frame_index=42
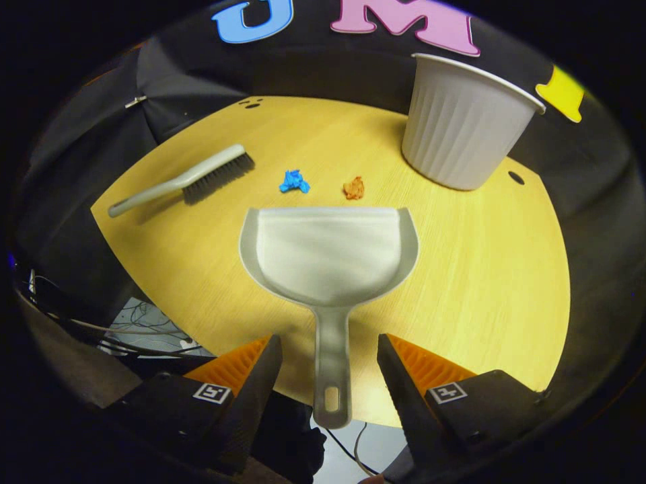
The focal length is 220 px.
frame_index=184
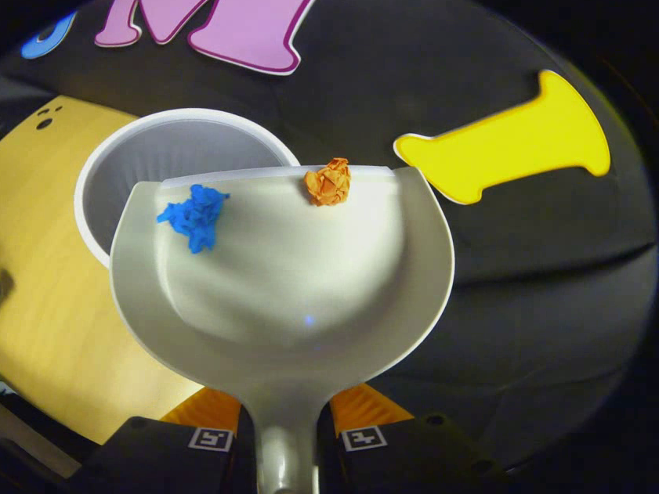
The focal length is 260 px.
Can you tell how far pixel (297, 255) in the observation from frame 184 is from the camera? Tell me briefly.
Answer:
About 15.8 cm.
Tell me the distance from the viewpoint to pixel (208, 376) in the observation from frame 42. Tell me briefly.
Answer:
7.9 cm or so.
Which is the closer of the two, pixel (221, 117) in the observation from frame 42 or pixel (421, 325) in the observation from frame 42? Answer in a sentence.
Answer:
Pretty sure it's pixel (421, 325) in the observation from frame 42.
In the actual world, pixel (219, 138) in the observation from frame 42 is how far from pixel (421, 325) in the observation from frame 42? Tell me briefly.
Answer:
59.4 cm or so.
